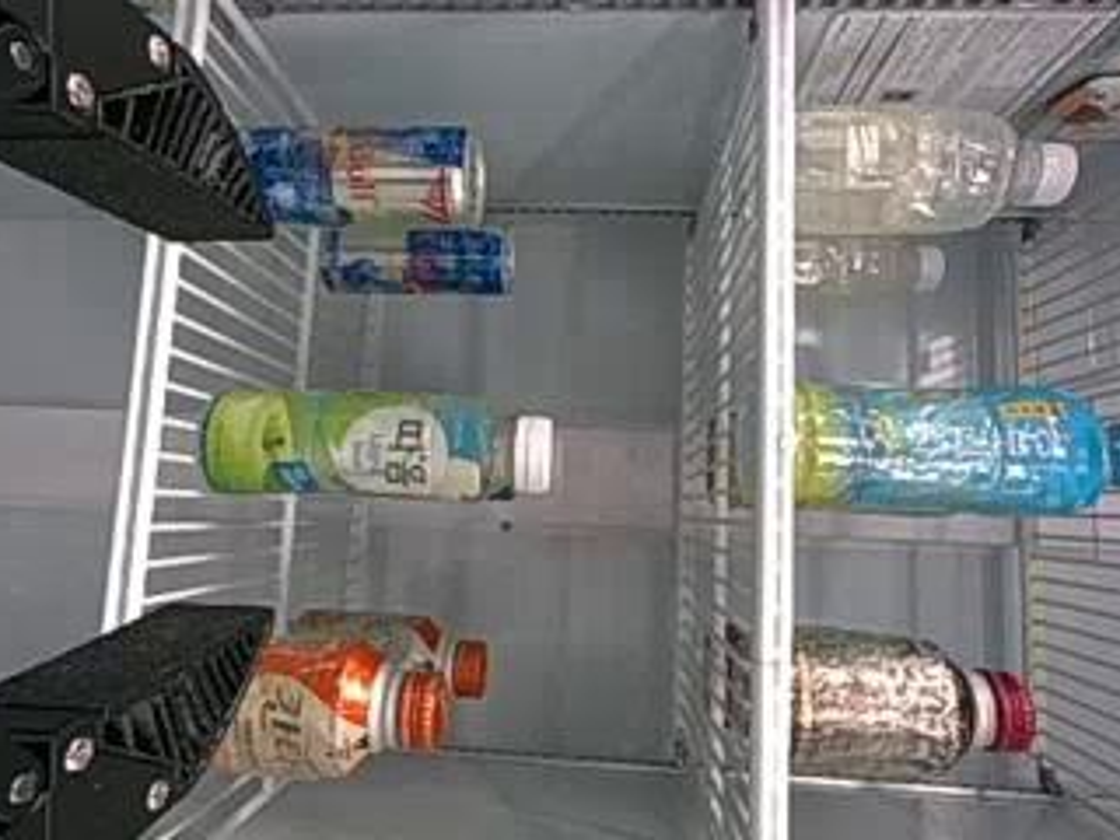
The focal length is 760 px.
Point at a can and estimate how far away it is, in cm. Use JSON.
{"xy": [344, 176], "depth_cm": 38.3}
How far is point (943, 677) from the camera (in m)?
0.357
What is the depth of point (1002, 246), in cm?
65.4
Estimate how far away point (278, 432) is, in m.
0.385
